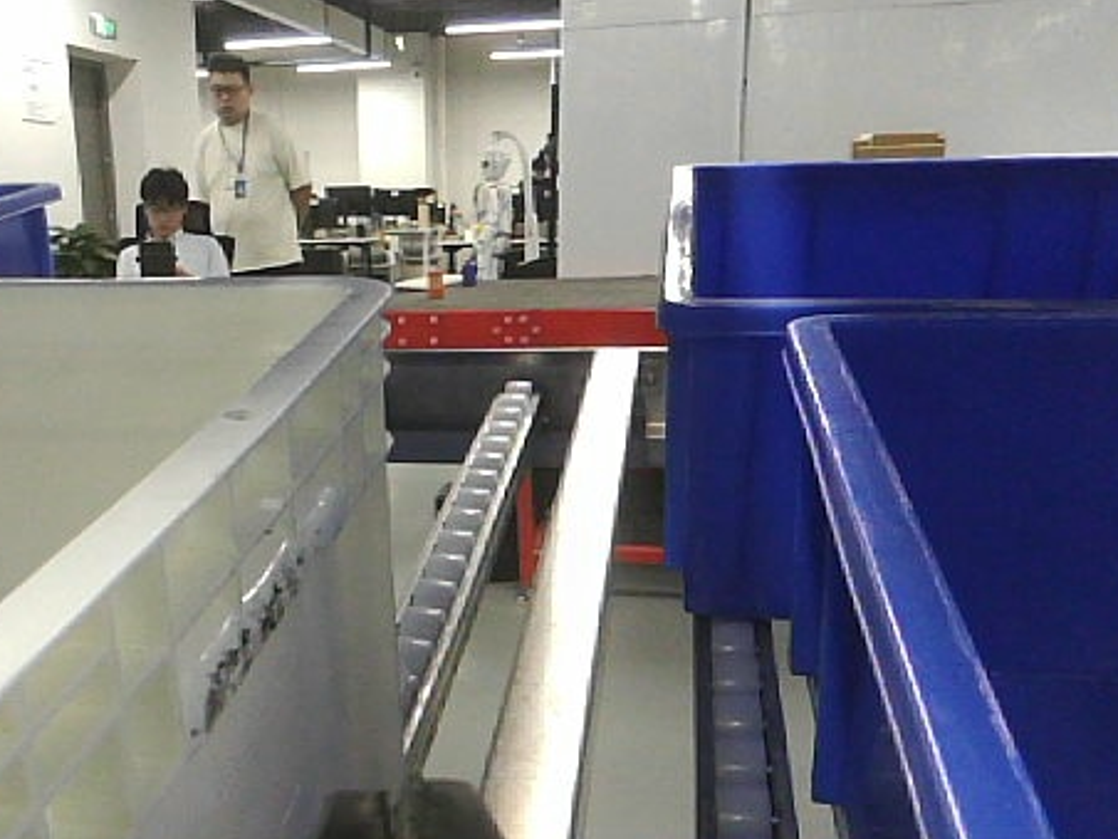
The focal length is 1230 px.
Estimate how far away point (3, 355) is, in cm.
42.3
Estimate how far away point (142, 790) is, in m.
0.224
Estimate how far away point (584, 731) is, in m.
0.510
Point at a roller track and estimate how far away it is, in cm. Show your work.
Pixel: (461, 535)
Edges: (422, 560), (483, 580)
Apparent size = √((483 - 422)² + (580 - 560)²) = 64 px
Actual size ≈ 4.0 cm
Depth = focal length · actual size / apparent size = 1230 · 4.0 / 64 = 76.9 cm
